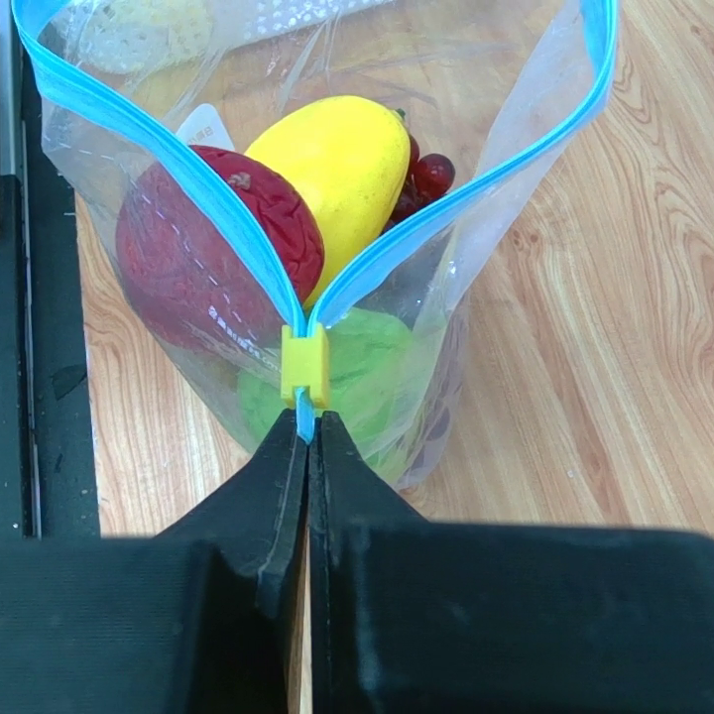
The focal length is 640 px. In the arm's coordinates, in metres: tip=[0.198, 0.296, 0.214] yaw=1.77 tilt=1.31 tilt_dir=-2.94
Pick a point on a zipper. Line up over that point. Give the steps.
Zipper: pixel (222, 206)
Going straight down, the gripper lands at: (303, 428)
Error right in the picture ≈ -0.016 m
Error up in the picture ≈ 0.036 m
Picture right, in the arm's axes = (cos(yaw), sin(yaw)) = (cos(1.77), sin(1.77)) = (-0.198, 0.980)
Picture up, in the arm's axes = (-sin(yaw), cos(yaw)) = (-0.980, -0.198)
Move = error right × picture right + error up × picture up = -0.016 × (-0.198, 0.980) + 0.036 × (-0.980, -0.198) = (-0.032, -0.023) m
Target = tip + move = (0.198, 0.296) + (-0.032, -0.023) = (0.166, 0.273) m
Length of the move = √((-0.032)² + (-0.023)²) = 0.039 m
Lined up already (within 0.02 m)? 0.039 ≥ 0.02, so no
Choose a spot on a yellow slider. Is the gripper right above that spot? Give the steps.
Yellow slider: pixel (304, 365)
Going straight down, the gripper lands at: (303, 428)
Error right in the picture ≈ 0.001 m
Error up in the picture ≈ 0.003 m
Picture right, in the arm's axes = (cos(yaw), sin(yaw)) = (cos(1.77), sin(1.77)) = (-0.198, 0.980)
Picture up, in the arm's axes = (-sin(yaw), cos(yaw)) = (-0.980, -0.198)
Move = error right × picture right + error up × picture up = 0.001 × (-0.198, 0.980) + 0.003 × (-0.980, -0.198) = (-0.003, 0.000) m
Target = tip + move = (0.198, 0.296) + (-0.003, 0.000) = (0.195, 0.296) m
Length of the move = √((-0.003)² + 0.000²) = 0.003 m
Lined up (within 0.02 m)? 0.003 < 0.02, so yes
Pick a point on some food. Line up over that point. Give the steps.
Food: pixel (335, 149)
Going straight down, the gripper lands at: (303, 428)
Error right in the picture ≈ 0.012 m
Error up in the picture ≈ 0.124 m
Picture right, in the arm's axes = (cos(yaw), sin(yaw)) = (cos(1.77), sin(1.77)) = (-0.198, 0.980)
Picture up, in the arm's axes = (-sin(yaw), cos(yaw)) = (-0.980, -0.198)
Move = error right × picture right + error up × picture up = 0.012 × (-0.198, 0.980) + 0.124 × (-0.980, -0.198) = (-0.124, -0.013) m
Target = tip + move = (0.198, 0.296) + (-0.124, -0.013) = (0.074, 0.283) m
Length of the move = √((-0.124)² + (-0.013)²) = 0.125 m
Lined up already (within 0.02 m)? 0.125 ≥ 0.02, so no
